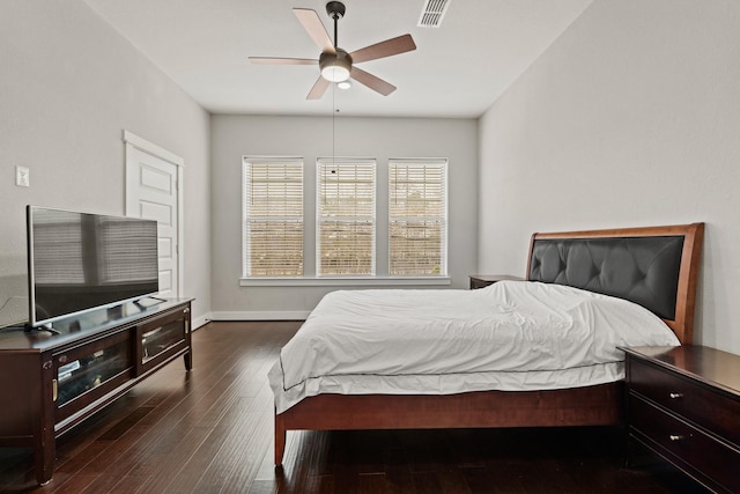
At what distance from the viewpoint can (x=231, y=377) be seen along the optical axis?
3.12 meters

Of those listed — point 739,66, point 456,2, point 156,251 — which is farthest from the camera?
point 156,251

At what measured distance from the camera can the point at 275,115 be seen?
17.1 ft

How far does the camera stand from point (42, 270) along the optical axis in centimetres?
205

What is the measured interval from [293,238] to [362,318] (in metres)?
3.38

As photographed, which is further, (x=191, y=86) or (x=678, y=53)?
(x=191, y=86)

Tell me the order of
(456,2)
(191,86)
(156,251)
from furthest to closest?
(191,86), (156,251), (456,2)

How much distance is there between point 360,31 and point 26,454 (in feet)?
11.9

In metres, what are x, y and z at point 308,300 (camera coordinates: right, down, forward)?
(-0.88, 0.76, 5.30)

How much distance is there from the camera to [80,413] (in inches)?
79.4

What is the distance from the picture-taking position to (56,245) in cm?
215

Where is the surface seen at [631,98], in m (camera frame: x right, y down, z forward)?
(1.70, -0.96, 2.41)

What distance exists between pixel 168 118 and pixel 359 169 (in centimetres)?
245

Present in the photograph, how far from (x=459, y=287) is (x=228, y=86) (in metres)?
4.00

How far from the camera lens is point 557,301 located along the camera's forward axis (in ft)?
7.76

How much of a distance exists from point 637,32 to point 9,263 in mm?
4109

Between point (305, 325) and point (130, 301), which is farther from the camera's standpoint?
point (130, 301)

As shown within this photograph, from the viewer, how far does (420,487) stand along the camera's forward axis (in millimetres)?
1730

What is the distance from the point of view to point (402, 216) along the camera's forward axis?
17.8ft

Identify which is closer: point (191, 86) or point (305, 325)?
point (305, 325)

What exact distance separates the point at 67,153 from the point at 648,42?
12.9 feet

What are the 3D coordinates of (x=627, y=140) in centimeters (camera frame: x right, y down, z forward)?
(171, -71, 246)

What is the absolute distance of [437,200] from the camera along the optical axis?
18.0 ft
